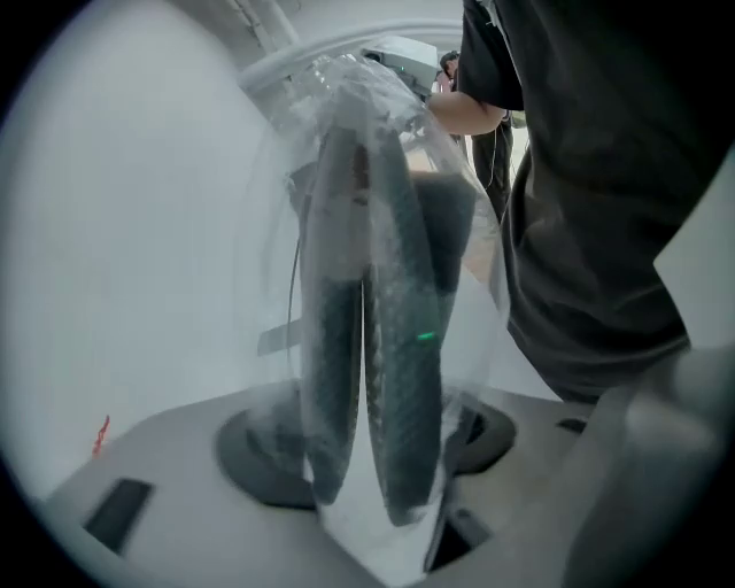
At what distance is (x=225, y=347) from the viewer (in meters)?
0.331

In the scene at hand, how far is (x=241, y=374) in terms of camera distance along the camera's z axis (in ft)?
1.128

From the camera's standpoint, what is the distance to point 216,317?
1.098 feet

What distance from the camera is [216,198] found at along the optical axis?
41.7 centimetres

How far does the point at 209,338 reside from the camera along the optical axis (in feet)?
0.976

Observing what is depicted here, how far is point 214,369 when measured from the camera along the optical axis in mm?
280

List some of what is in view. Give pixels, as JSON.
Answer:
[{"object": "bagged footwear", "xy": [396, 346]}]
